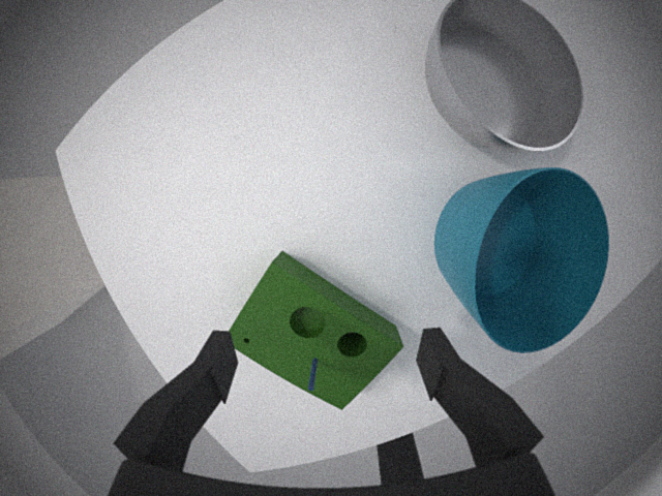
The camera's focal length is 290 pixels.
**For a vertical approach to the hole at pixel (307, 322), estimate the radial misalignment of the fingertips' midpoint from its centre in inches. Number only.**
1.1

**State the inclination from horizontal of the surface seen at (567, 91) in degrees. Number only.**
87

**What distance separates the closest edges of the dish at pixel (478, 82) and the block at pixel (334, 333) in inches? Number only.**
6.4

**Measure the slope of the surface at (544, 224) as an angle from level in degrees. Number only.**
84

